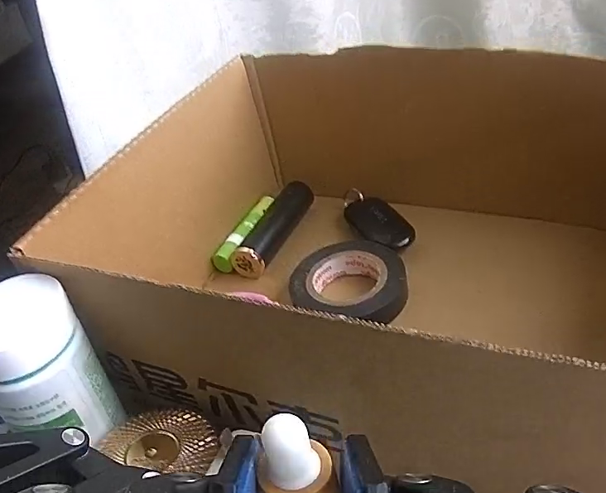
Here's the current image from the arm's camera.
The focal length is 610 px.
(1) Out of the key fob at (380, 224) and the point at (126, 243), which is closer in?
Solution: the point at (126, 243)
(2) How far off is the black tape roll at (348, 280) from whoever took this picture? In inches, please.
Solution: 14.0 inches
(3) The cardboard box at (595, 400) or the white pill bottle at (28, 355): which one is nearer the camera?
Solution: the cardboard box
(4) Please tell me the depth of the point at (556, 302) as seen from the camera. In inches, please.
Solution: 12.4 inches
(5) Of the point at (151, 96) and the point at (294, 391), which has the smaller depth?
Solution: the point at (294, 391)
